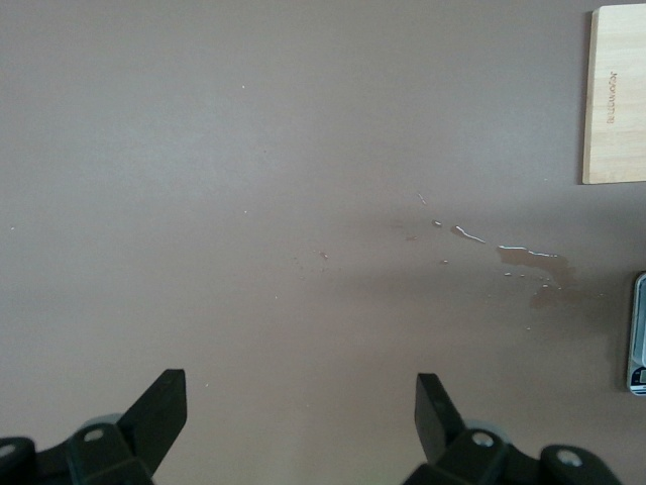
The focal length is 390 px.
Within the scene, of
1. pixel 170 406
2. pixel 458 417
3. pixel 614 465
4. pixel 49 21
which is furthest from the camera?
pixel 614 465

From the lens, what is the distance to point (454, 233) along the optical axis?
592mm

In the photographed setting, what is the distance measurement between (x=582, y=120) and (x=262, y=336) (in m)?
0.578

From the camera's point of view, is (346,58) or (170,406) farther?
(346,58)

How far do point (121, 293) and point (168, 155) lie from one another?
224mm

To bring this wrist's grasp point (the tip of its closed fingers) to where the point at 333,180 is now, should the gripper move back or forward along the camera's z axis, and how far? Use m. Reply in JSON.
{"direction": "forward", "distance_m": 0.411}

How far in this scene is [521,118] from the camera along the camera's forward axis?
565 millimetres

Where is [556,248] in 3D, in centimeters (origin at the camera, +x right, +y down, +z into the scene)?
(35.5, 0.2, 59.9)

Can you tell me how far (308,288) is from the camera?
60.2 cm

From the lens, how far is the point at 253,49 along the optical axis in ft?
1.777

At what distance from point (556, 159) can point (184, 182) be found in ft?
1.807

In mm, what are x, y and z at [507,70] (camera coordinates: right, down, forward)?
(258, -252, 554)

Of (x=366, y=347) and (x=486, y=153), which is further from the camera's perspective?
(x=366, y=347)

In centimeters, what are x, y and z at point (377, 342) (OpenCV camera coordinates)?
(8.0, 15.0, 61.9)

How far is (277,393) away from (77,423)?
330 mm

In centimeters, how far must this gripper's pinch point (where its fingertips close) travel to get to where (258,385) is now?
50.0

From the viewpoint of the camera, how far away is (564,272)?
60.6 centimetres

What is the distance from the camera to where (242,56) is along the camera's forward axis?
0.543 m

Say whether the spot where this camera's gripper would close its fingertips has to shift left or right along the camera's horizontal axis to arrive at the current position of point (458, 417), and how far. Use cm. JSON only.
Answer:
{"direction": "right", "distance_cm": 5.0}

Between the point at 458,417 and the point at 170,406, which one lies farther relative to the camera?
the point at 170,406

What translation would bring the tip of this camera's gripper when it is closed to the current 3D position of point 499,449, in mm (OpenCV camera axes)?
(55, -10, -64)

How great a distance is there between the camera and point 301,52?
544mm

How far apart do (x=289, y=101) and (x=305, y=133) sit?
5.0 centimetres

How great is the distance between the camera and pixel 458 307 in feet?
2.008

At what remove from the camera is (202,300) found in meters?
0.602

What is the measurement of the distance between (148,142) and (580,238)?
66.3 centimetres

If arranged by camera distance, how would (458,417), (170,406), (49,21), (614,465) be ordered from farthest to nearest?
(614,465), (49,21), (170,406), (458,417)
